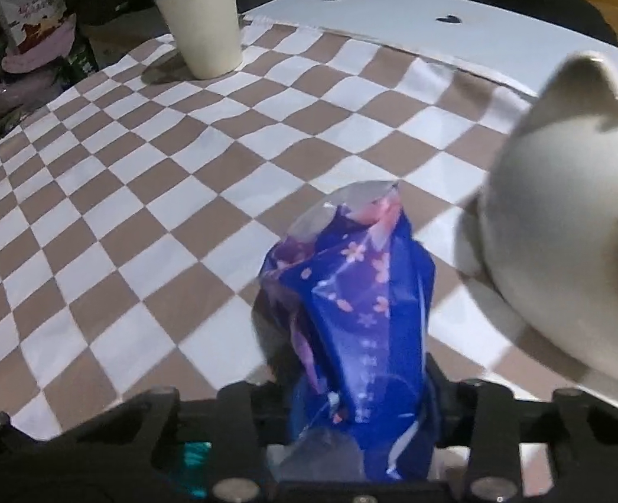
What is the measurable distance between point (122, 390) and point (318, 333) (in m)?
0.136

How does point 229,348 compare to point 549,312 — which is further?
point 229,348

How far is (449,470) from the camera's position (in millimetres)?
139

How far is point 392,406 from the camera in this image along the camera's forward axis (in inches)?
4.30

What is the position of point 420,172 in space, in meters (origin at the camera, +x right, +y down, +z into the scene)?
(0.069, -0.050, 0.266)

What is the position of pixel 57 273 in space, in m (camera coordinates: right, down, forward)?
(-0.172, 0.014, 0.263)

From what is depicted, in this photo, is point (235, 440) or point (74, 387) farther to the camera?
point (74, 387)

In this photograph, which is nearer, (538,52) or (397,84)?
(397,84)

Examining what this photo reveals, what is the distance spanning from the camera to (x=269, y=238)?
9.78 inches

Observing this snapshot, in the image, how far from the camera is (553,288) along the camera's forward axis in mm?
158

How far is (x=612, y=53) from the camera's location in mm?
376

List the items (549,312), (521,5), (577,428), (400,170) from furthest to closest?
(521,5), (400,170), (549,312), (577,428)

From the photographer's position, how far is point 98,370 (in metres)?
0.209

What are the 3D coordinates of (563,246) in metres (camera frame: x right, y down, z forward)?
(0.096, -0.002, 0.147)

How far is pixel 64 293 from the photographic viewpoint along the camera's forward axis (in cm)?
25.0

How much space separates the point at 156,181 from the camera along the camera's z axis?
307 mm

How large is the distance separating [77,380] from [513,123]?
1.052 feet

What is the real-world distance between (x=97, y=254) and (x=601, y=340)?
28.6 cm

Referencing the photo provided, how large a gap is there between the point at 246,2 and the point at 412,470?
4.349 feet

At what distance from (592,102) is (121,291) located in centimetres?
25.5

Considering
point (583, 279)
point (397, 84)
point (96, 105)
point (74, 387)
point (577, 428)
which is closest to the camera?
point (577, 428)

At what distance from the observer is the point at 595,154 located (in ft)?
0.432

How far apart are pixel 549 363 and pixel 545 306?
0.098 feet
